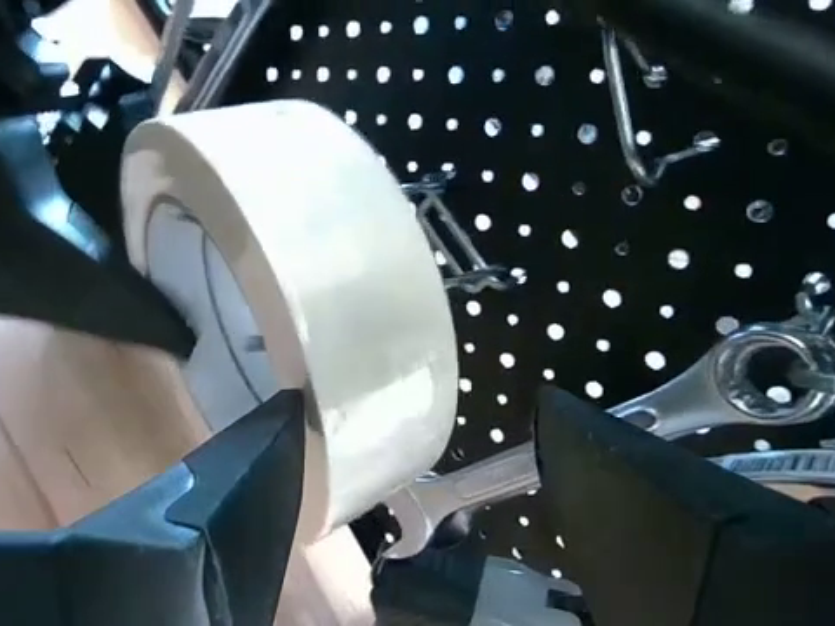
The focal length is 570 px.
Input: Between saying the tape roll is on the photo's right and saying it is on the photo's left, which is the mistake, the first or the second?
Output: The first
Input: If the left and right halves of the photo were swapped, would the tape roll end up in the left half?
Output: No
